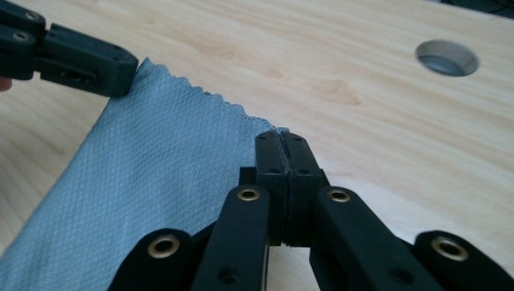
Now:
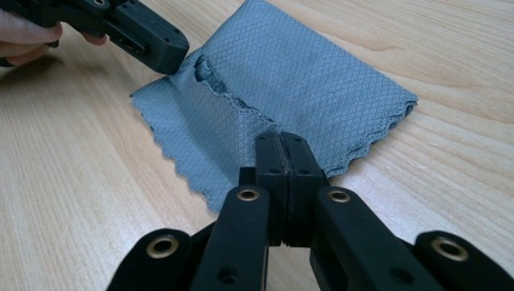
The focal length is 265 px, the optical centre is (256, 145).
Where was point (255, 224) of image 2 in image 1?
on the gripper
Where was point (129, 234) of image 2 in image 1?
out of view
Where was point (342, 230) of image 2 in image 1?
on the gripper
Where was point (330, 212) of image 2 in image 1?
on the gripper
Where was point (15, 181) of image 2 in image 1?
out of view
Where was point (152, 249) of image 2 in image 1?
on the gripper
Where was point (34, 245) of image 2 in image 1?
out of view
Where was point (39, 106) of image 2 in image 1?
out of view
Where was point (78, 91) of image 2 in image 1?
out of view
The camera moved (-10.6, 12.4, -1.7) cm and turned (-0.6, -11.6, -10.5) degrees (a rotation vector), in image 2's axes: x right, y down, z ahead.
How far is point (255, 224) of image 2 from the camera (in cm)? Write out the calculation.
Same point in image 1: it moves with the camera, so can't triangulate
Depth: about 5.9 cm
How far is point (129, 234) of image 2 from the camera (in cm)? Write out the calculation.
Same point in image 1: out of view, so can't triangulate
Depth: about 12.3 cm
